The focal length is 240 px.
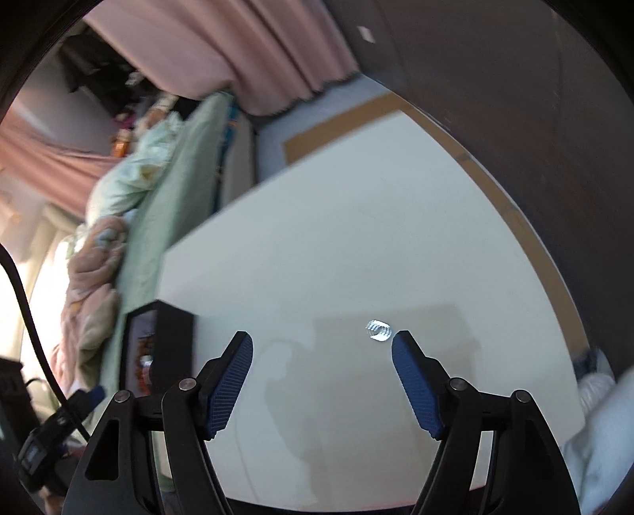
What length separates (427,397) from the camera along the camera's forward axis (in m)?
0.071

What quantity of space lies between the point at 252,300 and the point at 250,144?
1.209 meters

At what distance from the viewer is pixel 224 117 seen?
0.937m

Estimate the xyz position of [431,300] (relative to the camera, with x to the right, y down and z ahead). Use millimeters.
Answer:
(78, 20, 158)

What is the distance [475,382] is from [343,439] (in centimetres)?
9.8

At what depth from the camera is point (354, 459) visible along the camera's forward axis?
0.133 meters

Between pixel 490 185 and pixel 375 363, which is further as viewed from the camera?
pixel 490 185

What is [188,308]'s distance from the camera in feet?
0.928

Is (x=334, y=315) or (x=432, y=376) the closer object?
(x=432, y=376)

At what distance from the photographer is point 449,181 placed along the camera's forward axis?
0.184m

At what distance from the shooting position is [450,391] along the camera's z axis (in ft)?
0.223

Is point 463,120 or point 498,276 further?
point 463,120

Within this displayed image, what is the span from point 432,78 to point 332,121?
639 mm

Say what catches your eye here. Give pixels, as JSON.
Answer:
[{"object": "small silver ring", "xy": [378, 330]}]

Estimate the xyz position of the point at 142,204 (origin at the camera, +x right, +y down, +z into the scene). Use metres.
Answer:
(-0.590, -0.224, 0.630)

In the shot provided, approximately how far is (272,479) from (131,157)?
6.060ft

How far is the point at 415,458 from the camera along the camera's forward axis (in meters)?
0.116

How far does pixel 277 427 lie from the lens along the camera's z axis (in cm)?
16.9
